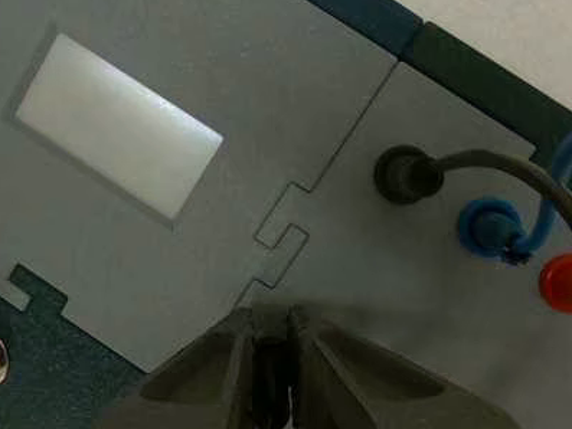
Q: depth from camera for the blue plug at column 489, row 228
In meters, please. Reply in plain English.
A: The camera is 0.140 metres from the blue plug at column 489, row 228.
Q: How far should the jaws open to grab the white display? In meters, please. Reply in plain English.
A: Just about 0.024 metres.
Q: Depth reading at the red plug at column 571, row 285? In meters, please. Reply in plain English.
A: Its depth is about 0.138 metres.
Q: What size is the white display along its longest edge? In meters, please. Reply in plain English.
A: Around 0.049 metres long.
